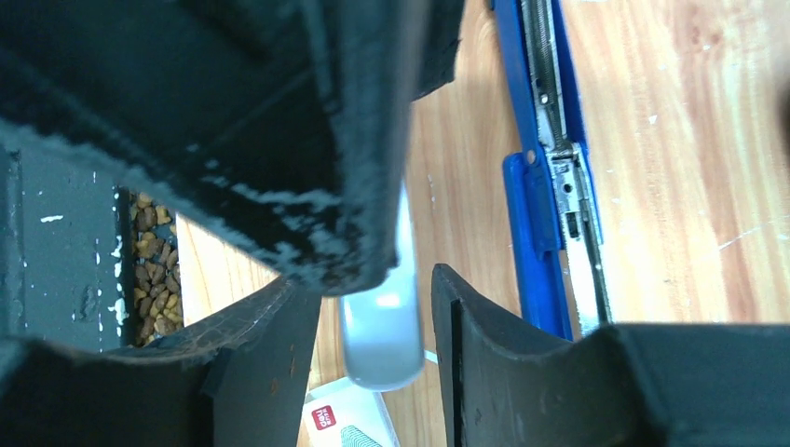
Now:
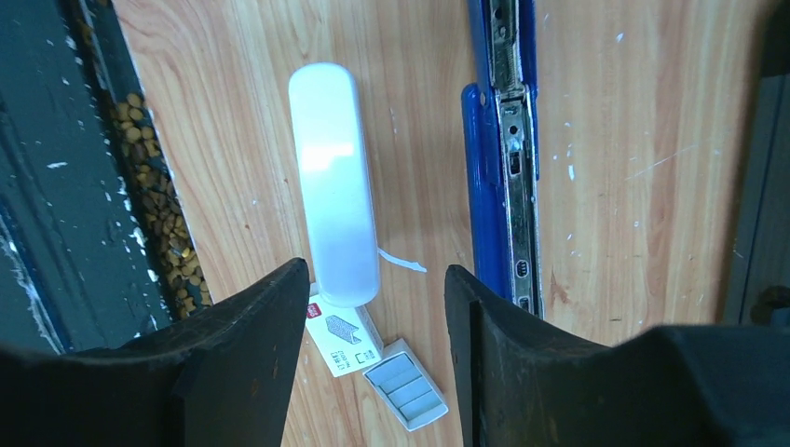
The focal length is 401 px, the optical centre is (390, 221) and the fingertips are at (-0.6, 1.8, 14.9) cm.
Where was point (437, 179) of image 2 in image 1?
[479, 255]
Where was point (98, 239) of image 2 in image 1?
[68, 312]
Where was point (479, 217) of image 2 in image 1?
[532, 298]
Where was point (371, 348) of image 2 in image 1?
out of view
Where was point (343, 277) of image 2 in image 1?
[379, 358]
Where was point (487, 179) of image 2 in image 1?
[540, 247]
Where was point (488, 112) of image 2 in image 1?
[538, 170]
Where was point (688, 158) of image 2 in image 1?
[755, 242]
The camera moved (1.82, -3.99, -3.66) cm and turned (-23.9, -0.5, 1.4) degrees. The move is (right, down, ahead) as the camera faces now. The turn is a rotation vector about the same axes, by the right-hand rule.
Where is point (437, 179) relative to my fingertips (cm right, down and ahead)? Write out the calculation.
Same point in image 1: (479, 255)
Lens distortion: small
Corrected for the turn = (479, 255) rotated by (23.9, 0.5, -1.4) degrees = (486, 80)
Shift in y = 80 - 179 = -99 px
Pixels from centre = 80 - 221 = -141 px
Depth = (focal length × move down - pixels from centre × move ahead) / shift = (401 × (-3.99) - (-141) × (-3.66)) / (-99) = (-1599.99 - 516.06) / (-99) = -2116.05 / (-99) = 21.4 cm
Right of the camera = (x - centre x) × depth / focal length = (437 - 390) × 21.4 / 401 = 2.5 cm
Down from the camera = (y - centre y) × depth / focal length = (179 - 221) × 21.4 / 401 = -2.2 cm
From the fingertips = (right, down, depth) - fingertips = (2.5, -2.2, 21.4) - (-0.6, 1.8, 14.9) = (3.1, -4.0, 6.5) cm
Between the fingers? no
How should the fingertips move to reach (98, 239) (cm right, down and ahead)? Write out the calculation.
Same point in image 1: (68, 312)
Lens distortion: small
Corrected for the turn = (68, 312) rotated by (23.9, 0.5, -1.4) degrees = (77, 150)
Shift in y = 150 - 239 = -89 px
Pixels from centre = 150 - 221 = -71 px
Depth = (focal length × move down - pixels from centre × move ahead) / shift = (401 × (-3.99) - (-71) × (-3.66)) / (-89) = (-1599.99 - 259.86) / (-89) = -1859.85 / (-89) = 20.9 cm
Right of the camera ≈ -15.5 cm
Down from the camera ≈ 1.0 cm
From the fingertips = (right, down, depth) - fingertips = (-15.5, 1.0, 20.9) - (-0.6, 1.8, 14.9) = (-14.9, -0.8, 6.0) cm
Between the fingers? no
